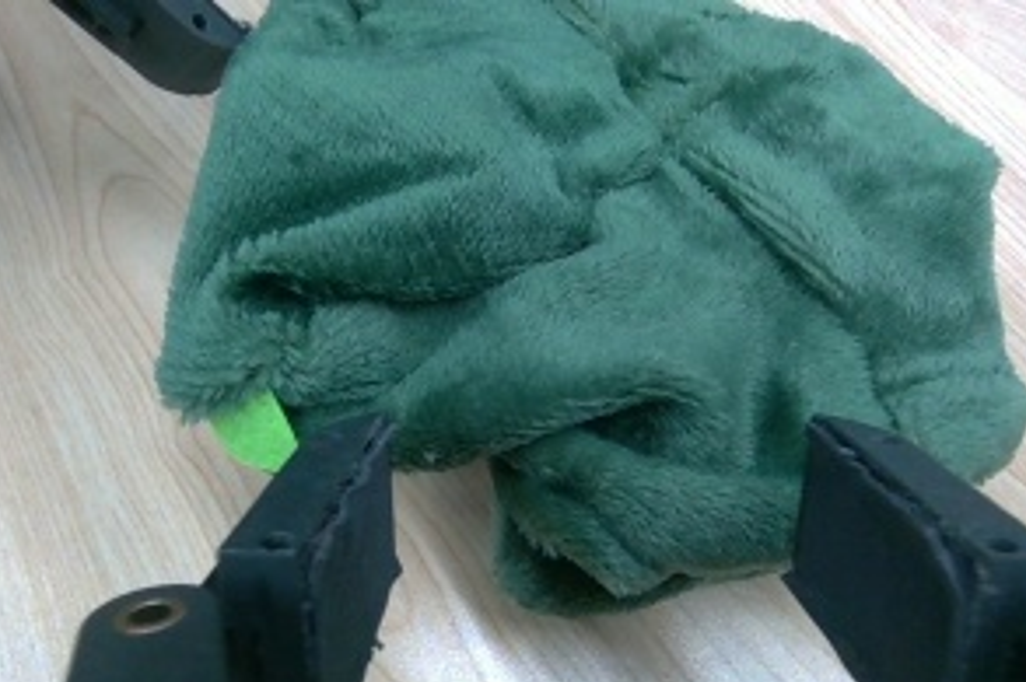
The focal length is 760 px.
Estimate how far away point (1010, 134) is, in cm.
21.8
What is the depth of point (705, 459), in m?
0.115
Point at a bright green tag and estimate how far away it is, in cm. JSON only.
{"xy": [257, 435], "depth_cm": 11.7}
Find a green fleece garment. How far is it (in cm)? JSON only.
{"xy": [590, 229], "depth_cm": 13.0}
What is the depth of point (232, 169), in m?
0.118
